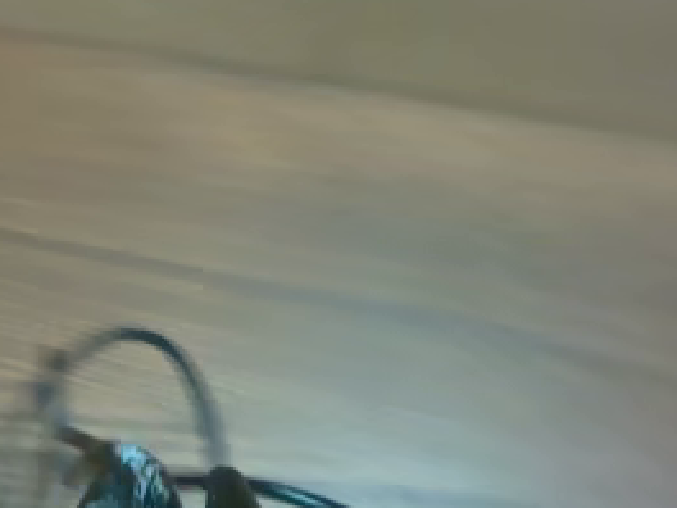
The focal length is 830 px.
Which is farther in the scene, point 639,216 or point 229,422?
point 639,216

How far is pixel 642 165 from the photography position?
0.566 m

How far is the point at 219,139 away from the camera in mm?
554

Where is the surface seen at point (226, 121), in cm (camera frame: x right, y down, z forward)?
(-7.7, -9.0, 56.2)

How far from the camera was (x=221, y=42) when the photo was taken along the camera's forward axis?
57.5 cm

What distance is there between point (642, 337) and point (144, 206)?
304 millimetres

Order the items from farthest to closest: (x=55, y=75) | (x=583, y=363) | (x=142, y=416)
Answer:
(x=55, y=75)
(x=583, y=363)
(x=142, y=416)

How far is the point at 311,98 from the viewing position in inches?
22.67

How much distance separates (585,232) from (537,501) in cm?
16.9

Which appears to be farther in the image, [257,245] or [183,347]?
[257,245]

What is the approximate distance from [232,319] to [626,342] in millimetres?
224

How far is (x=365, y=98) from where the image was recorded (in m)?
0.579

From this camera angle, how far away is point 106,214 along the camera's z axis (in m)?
0.520

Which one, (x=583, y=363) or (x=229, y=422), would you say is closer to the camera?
(x=229, y=422)

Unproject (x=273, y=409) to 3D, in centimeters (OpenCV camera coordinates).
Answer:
(-3.8, 8.6, 47.0)

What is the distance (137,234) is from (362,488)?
203mm

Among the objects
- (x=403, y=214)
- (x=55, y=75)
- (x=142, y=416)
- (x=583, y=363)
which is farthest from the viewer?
(x=55, y=75)

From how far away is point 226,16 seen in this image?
553 mm

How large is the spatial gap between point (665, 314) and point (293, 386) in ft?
0.713

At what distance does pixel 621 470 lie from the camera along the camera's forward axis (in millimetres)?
470

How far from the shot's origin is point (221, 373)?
0.477 metres

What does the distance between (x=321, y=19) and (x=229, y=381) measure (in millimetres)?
242

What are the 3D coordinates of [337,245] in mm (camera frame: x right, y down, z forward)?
(-3, -6, 522)
